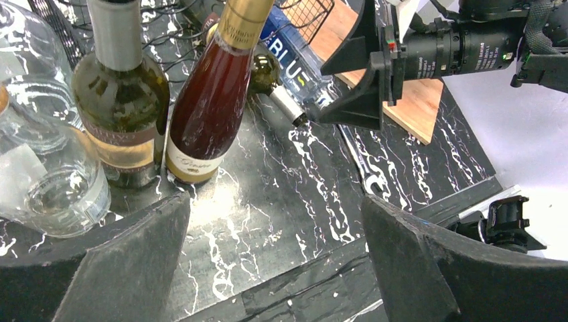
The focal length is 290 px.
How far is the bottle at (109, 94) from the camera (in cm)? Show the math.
Actual span ≈ 7.0 cm
Endpoints: (77, 104), (165, 78)
Span in the image = √((165 - 77)² + (104 - 78)²) = 92 px
Distance from the camera = focal length · actual span / span in the image = 290 · 7.0 / 92 = 22.1 cm
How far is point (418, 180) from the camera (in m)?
0.60
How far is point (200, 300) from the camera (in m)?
0.37
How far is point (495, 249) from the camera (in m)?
0.08
